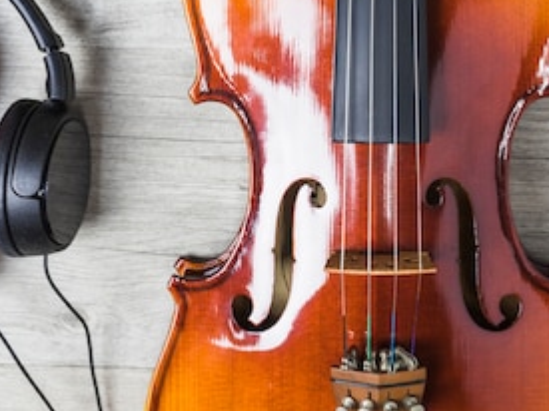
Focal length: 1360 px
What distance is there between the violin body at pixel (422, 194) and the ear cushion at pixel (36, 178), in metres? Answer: About 0.171 m.
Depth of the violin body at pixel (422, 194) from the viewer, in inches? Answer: 23.3 in, roughly.
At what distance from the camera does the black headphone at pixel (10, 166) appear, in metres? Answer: Around 0.614 m.
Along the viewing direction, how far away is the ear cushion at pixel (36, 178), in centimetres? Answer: The ear cushion at pixel (36, 178) sits about 61.2 cm away.
